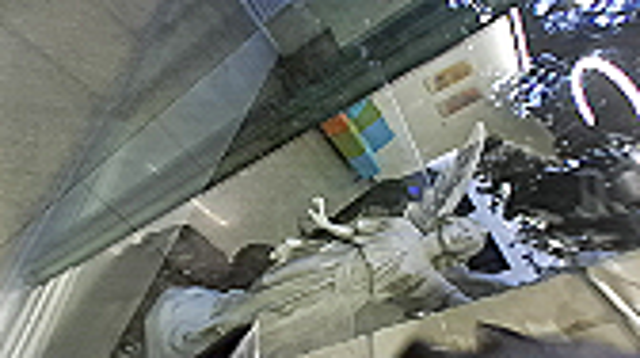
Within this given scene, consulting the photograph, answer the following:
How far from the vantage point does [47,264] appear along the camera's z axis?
1.101 meters

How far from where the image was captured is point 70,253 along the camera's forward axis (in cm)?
106.3

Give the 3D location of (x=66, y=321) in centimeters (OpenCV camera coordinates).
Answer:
(-83.6, 47.5, 113.8)

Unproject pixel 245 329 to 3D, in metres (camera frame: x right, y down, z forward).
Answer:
(-0.027, 0.055, 0.126)

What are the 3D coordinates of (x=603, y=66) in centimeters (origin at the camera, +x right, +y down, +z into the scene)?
(30.9, -12.2, 37.2)

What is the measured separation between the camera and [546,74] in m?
0.388

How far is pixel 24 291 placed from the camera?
1134 millimetres

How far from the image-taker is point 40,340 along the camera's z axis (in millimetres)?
1144

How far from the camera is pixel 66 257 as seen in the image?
1073mm

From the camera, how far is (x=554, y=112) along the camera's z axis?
15.45 inches

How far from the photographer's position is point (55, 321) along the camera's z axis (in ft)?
3.756

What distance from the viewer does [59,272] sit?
1.108 metres
